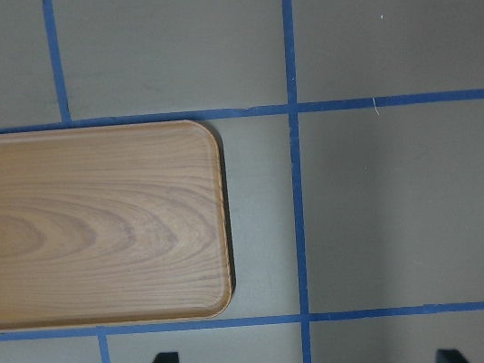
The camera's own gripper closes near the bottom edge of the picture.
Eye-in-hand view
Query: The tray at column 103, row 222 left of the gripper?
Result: Yep.
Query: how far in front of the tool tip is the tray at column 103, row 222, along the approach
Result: 31.2 cm.
